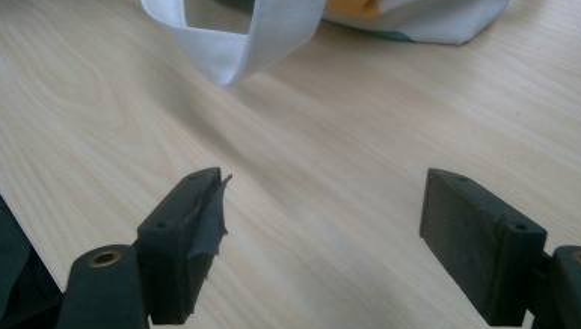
From where this photo was taken, how far away is the point at (530, 62)? Roughly is fine.
Answer:
7 in
What distance is there between the point at (126, 133) and the point at (311, 202)? Roughly is fine.
Answer:
4 in
What distance is the point at (126, 133) from the camera at? Roughly is fine.
Answer:
7 in
Give me the depth of the point at (560, 218). Roughly is fine.
Answer:
5 in
If I drew a straight line from the point at (560, 218) to the point at (362, 2), how long would it be? Roughly is fine.
Answer:
5 in
